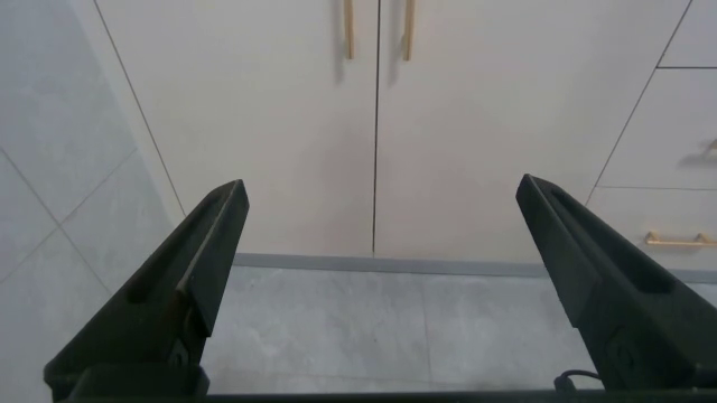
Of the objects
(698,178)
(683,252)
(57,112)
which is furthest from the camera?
(683,252)

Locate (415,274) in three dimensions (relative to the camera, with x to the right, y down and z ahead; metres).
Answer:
(0.151, 0.181, 0.971)

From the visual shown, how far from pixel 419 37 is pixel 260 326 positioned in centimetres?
72.4

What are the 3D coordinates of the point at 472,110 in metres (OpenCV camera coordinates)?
(0.193, -0.165, 0.617)

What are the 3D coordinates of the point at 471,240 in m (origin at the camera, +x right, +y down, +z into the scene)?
(0.259, 0.076, 0.836)

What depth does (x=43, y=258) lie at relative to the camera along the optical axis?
19.62 inches

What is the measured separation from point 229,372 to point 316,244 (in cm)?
34.3

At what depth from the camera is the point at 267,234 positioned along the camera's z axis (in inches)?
33.31

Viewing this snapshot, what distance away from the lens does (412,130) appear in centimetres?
64.9

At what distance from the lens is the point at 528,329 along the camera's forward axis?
0.86 m

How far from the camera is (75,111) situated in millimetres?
543

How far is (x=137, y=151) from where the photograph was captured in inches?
27.15

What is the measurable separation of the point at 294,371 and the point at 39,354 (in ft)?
1.52

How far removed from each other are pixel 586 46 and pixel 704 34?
0.536ft

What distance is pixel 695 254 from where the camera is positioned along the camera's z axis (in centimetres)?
85.0

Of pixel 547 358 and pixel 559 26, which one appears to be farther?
pixel 547 358

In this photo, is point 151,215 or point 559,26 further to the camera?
point 151,215

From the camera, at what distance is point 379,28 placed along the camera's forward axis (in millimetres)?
537

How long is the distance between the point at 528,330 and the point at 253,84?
2.650 ft

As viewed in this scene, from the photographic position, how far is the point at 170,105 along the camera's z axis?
63.2 cm

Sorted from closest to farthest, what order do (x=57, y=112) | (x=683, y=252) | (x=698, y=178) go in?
(x=57, y=112) → (x=698, y=178) → (x=683, y=252)

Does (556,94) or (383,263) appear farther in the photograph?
(383,263)

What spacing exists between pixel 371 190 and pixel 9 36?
22.76 inches
